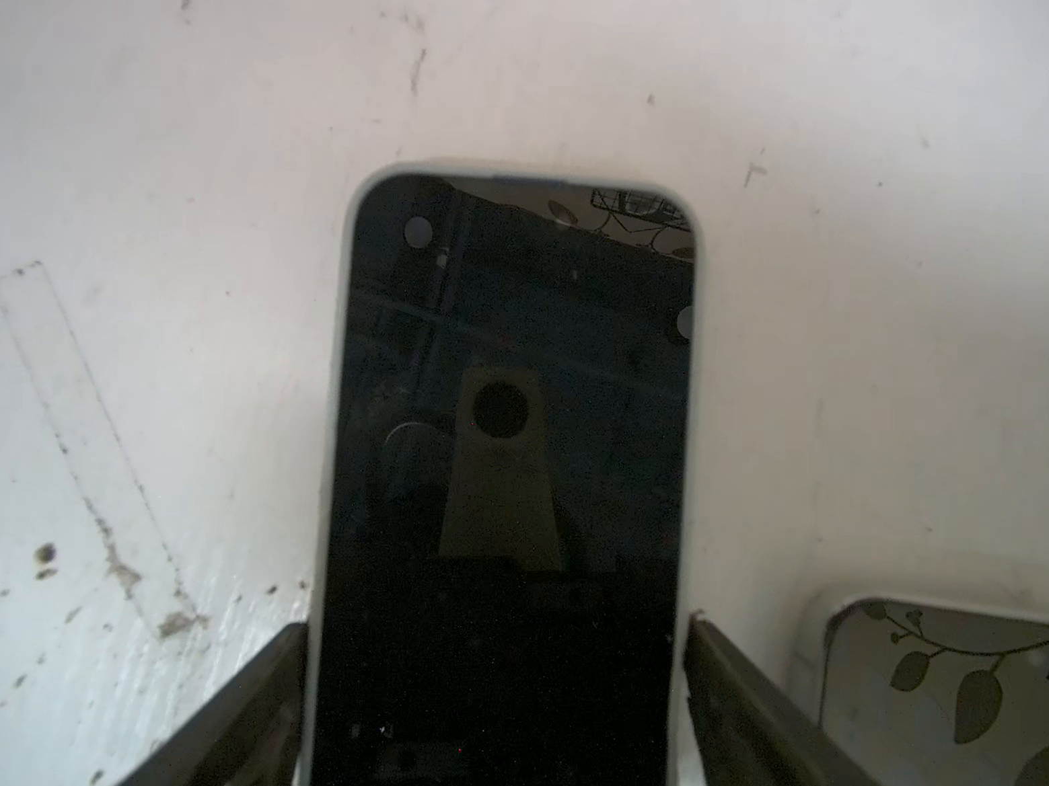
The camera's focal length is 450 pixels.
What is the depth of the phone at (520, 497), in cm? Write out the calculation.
Actual span ≈ 7.0 cm
Edge pixels: (329, 484), (684, 509)
Apparent span = sqrt((684 - 329)^2 + (509 - 484)^2) = 356 px
Distance from the camera = focal length * actual span / apparent span = 450 * 7.0 / 356 = 8.8 cm
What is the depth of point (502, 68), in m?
0.107
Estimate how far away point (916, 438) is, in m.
0.104
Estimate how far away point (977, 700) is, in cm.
9.3
